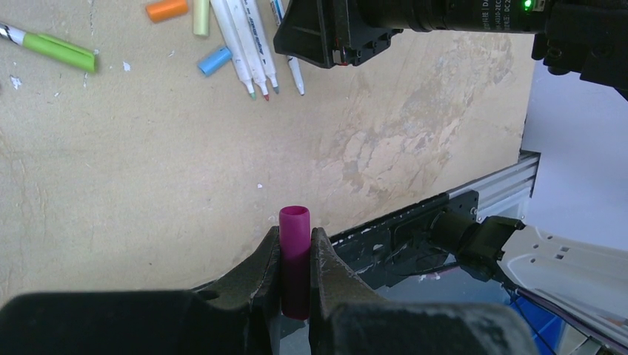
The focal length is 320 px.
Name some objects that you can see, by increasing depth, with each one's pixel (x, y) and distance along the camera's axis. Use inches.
green marker: [60, 50], 8.9 in
white marker: [226, 26], 10.9 in
white marker: [239, 17], 11.0 in
blue marker cap: [219, 58], 11.1 in

